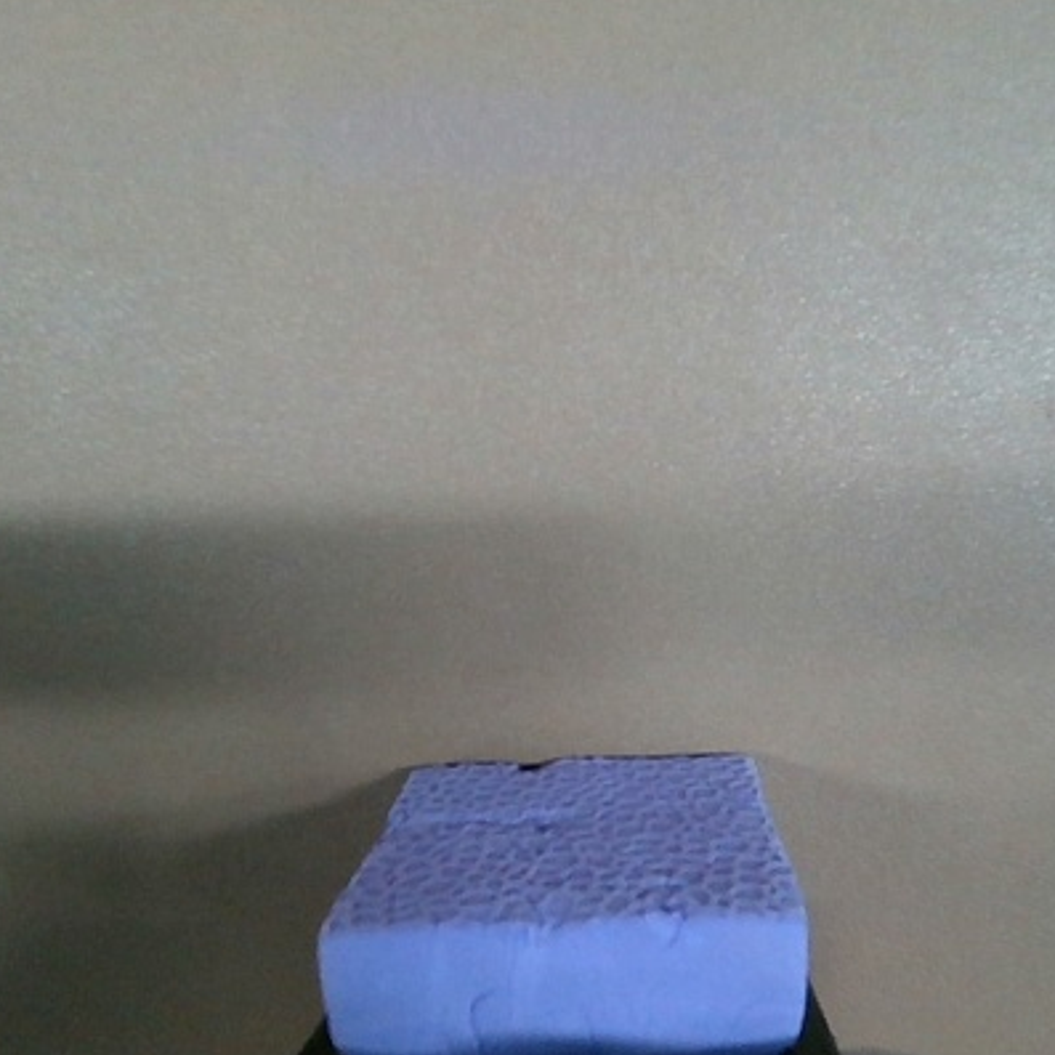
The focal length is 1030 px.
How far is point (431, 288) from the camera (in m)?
0.165
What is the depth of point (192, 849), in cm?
17.5
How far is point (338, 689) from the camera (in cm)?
17.3
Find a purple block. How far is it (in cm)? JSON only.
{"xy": [567, 968], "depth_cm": 12.2}
